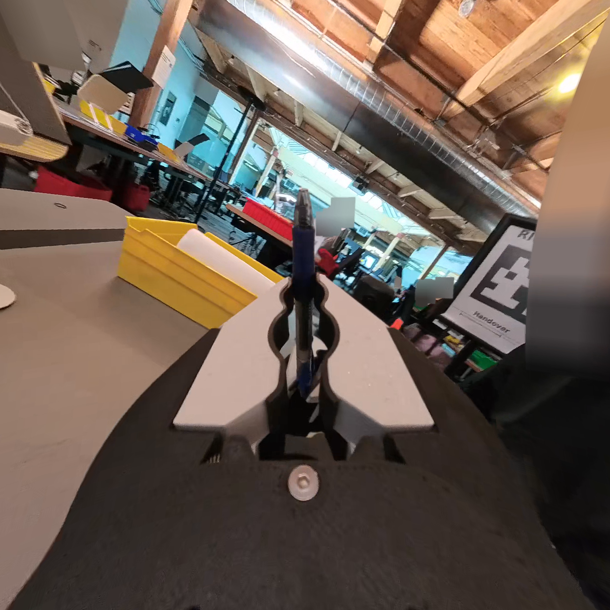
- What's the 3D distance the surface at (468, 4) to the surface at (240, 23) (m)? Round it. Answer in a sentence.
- In the real scene, the surface at (468, 4) and the surface at (240, 23) are separated by 2.9 meters, point to point.
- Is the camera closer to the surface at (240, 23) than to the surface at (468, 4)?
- nope
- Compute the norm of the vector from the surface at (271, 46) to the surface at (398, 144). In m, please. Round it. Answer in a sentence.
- The direct distance between the surface at (271, 46) and the surface at (398, 144) works out to 2.2 meters.
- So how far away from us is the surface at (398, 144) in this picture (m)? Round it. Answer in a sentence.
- The range from the camera to the surface at (398, 144) is 3.9 meters.
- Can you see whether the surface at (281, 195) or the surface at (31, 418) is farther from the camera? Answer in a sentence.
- In this photo, of the surface at (281, 195) and the surface at (31, 418), the more distant one is the surface at (281, 195).
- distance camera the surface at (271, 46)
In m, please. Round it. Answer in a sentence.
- From the lens, the surface at (271, 46) is about 3.5 meters away.
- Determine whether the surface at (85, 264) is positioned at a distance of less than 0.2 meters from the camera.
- nope
